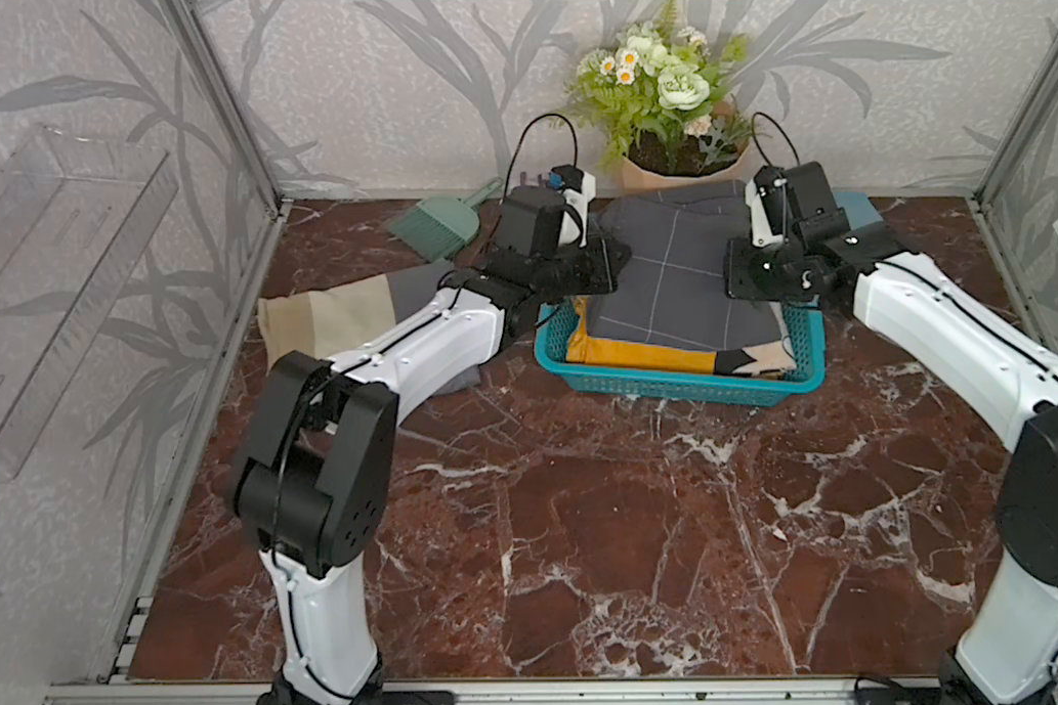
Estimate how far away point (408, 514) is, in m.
0.901
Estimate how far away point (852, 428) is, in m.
0.974
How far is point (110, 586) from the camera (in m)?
0.884
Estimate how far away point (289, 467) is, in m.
0.520
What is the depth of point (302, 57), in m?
1.073
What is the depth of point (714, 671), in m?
0.788
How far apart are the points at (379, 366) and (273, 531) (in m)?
0.128
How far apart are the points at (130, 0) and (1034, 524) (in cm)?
107.6
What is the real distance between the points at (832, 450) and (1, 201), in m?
0.947
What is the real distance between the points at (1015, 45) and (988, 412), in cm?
75.0
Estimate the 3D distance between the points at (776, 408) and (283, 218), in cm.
82.9
